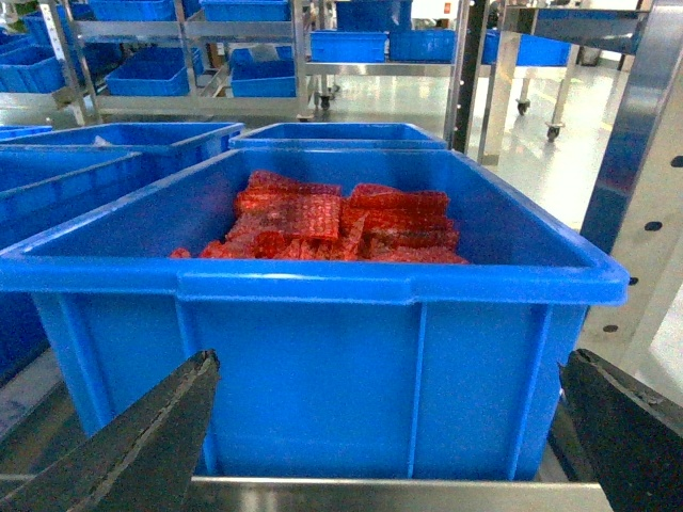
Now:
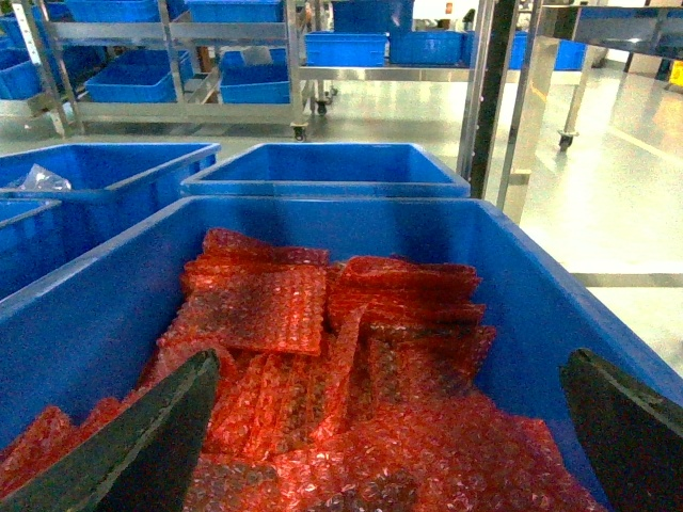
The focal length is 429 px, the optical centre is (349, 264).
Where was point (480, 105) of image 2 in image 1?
[460, 87]
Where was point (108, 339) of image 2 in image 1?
[199, 225]
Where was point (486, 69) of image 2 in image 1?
[463, 59]
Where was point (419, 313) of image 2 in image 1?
[406, 222]
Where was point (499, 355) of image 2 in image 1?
[460, 247]
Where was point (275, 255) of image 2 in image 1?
[302, 189]
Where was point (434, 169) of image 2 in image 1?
[422, 135]
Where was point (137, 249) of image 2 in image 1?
[212, 172]
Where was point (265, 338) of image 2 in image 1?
[300, 230]
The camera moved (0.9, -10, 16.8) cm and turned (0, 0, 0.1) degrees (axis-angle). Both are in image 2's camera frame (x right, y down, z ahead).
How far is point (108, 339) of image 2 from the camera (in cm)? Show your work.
Match in image 1: (199, 225)
Lens distortion: small
With the camera's turn undone = (199, 225) rotated by (0, 0, -0.1) degrees = (199, 225)
Disparity in y = 225 − 339 = -114 px
Pixels from centre = 225 − 264 = -39 px
Depth = (focal length × move down − pixels from centre × move ahead) / disparity = (429 × (-10) − (-39) × 16.8) / (-114) = (-4290 − (-655.2)) / (-114) = -3634.8 / (-114) = 31.9 cm
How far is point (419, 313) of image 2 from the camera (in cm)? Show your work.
Match in image 1: (406, 222)
Lens distortion: small
With the camera's turn undone = (406, 222) rotated by (0, 0, -0.1) degrees = (406, 222)
Disparity in y = 222 − 313 = -91 px
Pixels from centre = 222 − 264 = -42 px
Depth = (focal length × move down − pixels from centre × move ahead) / disparity = (429 × (-10) − (-42) × 16.8) / (-91) = (-4290 − (-705.6)) / (-91) = -3584.4 / (-91) = 39.4 cm
